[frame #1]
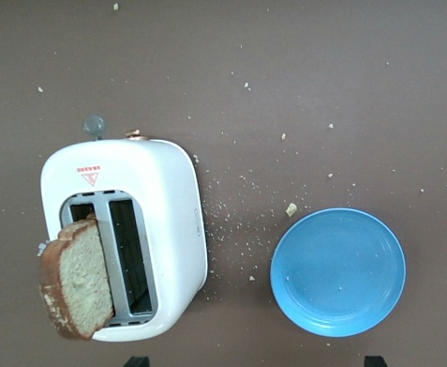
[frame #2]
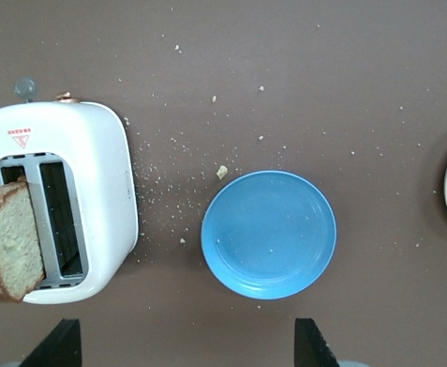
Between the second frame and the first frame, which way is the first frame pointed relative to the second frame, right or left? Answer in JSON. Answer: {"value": "left"}
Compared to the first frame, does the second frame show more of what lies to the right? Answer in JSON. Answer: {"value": "yes"}
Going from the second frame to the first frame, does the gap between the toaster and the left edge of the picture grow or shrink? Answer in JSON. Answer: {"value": "grow"}
